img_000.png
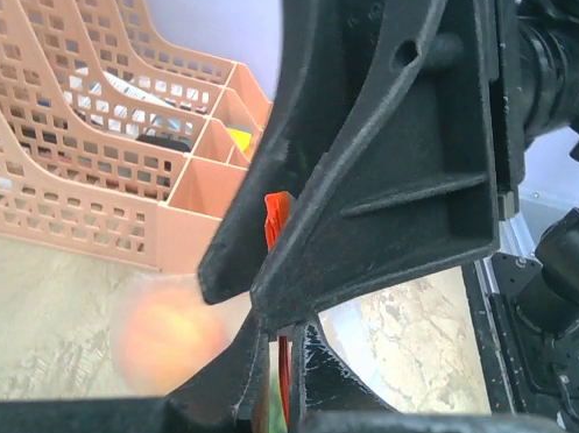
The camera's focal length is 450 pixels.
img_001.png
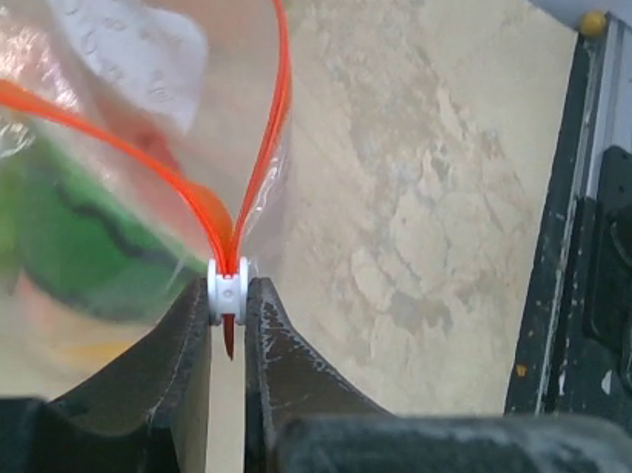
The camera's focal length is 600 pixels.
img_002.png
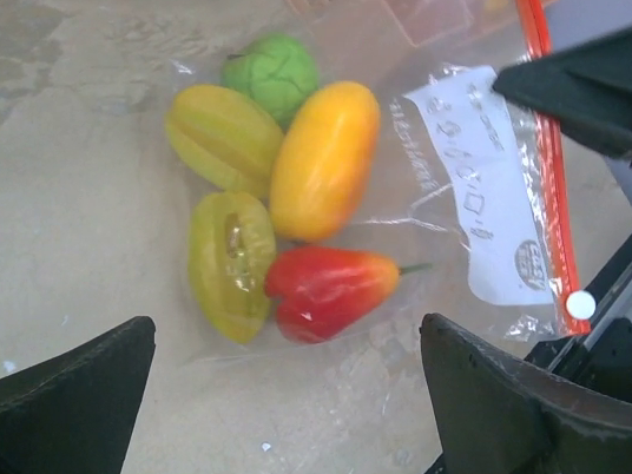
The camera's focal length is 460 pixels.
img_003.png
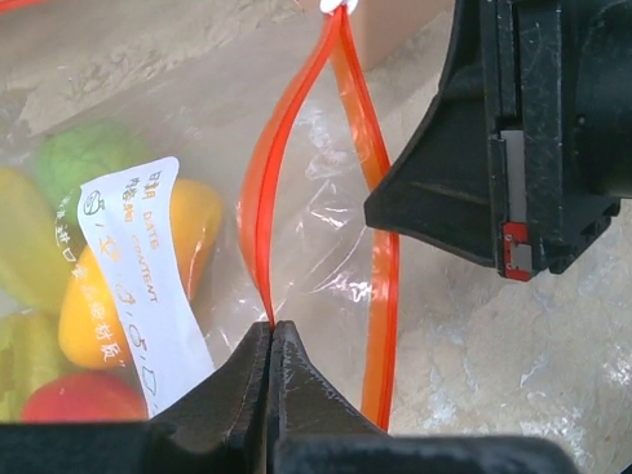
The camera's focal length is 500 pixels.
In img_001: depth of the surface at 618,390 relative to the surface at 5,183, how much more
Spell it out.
twelve centimetres
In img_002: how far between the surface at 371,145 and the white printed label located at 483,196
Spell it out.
nine centimetres
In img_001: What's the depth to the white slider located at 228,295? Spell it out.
thirteen centimetres
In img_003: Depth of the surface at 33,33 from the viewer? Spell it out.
thirty-seven centimetres
